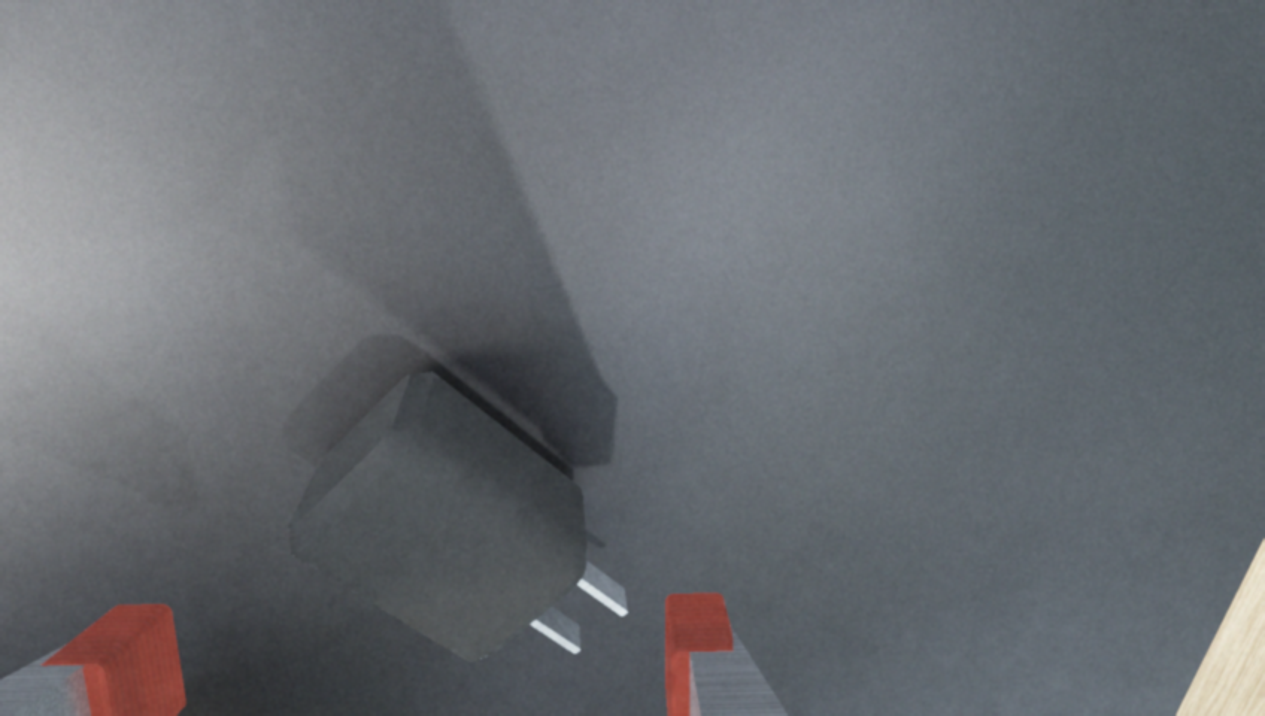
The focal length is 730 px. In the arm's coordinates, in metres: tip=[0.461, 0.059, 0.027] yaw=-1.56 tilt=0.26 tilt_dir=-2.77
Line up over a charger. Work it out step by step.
Charger: at (449, 524)
Spot straight below the gripper: (435, 589)
Offset right in the picture: about 0.004 m
Offset up in the picture: about 0.013 m
Picture right, in the arm's axes = (cos(yaw), sin(yaw)) = (cos(-1.56), sin(-1.56)) = (0.011, -1.000)
Picture up, in the arm's axes = (-sin(yaw), cos(yaw)) = (1.000, 0.011)
Move = offset right * picture right + offset up * picture up = 0.004 * (0.011, -1.000) + 0.013 * (1.000, 0.011) = (0.013, -0.004) m
New position = tip + move = (0.461, 0.059) + (0.013, -0.004) = (0.474, 0.055) m
Length of the move = sqrt(0.013^2 + (-0.004)^2) = 0.014 m
Lined up before moving (within 0.02 m)? 0.014 < 0.02, so yes
